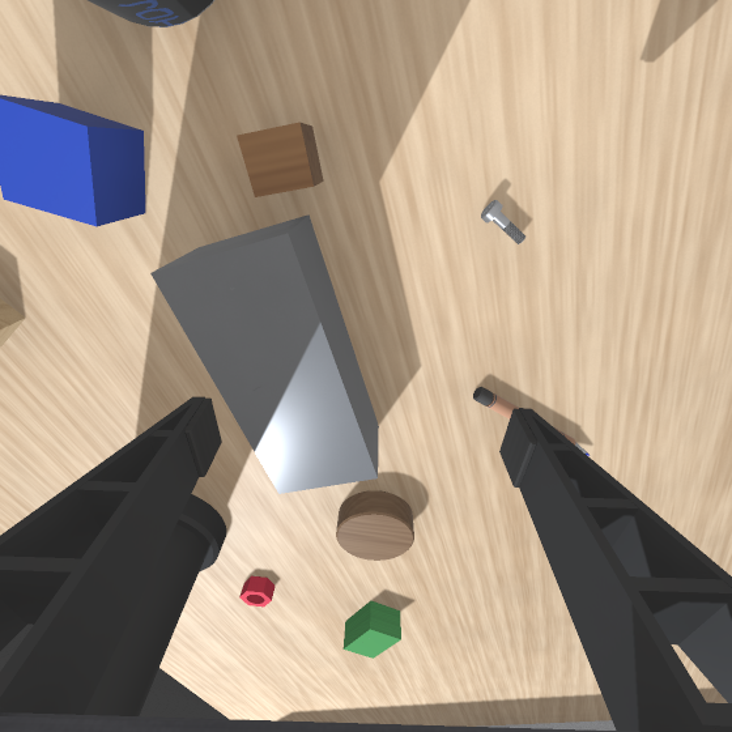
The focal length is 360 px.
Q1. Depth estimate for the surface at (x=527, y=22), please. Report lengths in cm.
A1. Roughly 13.2 cm from the viewpoint.

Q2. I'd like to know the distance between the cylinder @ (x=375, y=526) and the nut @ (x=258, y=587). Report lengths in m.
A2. That's roughly 0.153 m.

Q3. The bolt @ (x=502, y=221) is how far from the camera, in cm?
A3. About 16.1 cm from the camera.

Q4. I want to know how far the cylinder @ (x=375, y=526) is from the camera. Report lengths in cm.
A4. Close to 25.6 cm.

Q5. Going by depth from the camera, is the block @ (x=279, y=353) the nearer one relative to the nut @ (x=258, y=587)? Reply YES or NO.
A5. YES

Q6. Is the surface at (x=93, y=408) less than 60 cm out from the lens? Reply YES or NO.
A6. YES

